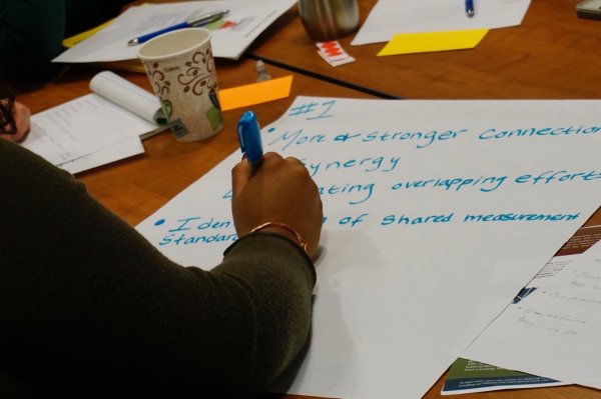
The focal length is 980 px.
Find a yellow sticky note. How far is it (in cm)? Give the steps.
Pixel: (433, 41)
Edge pixels: (378, 53), (487, 32)
Size in the image = sqrt((487 - 378)^2 + (53 - 32)^2) = 111 px
Actual size: about 12.2 cm
Depth = focal length * actual size / size in the image = 980 * 12.2 / 111 = 107.7 cm
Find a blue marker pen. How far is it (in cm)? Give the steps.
Pixel: (250, 141)
Edge pixels: (246, 111), (255, 173)
Size in the image = sqrt((255 - 246)^2 + (173 - 111)^2) = 63 px
Actual size: about 5.3 cm
Depth = focal length * actual size / size in the image = 980 * 5.3 / 63 = 82.4 cm
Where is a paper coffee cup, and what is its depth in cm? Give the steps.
Pixel: (184, 81)
Edge pixels: (169, 32), (201, 139)
Size in the image = sqrt((201 - 169)^2 + (139 - 32)^2) = 112 px
Actual size: about 11.4 cm
Depth = focal length * actual size / size in the image = 980 * 11.4 / 112 = 99.8 cm
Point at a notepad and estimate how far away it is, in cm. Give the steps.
Pixel: (96, 125)
Edge pixels: (25, 147), (159, 103)
Size in the image = sqrt((159 - 25)^2 + (147 - 103)^2) = 141 px
Actual size: about 15.5 cm
Depth = focal length * actual size / size in the image = 980 * 15.5 / 141 = 107.7 cm
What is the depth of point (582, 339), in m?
0.694
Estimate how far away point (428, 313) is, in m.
0.744
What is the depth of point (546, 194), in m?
0.808
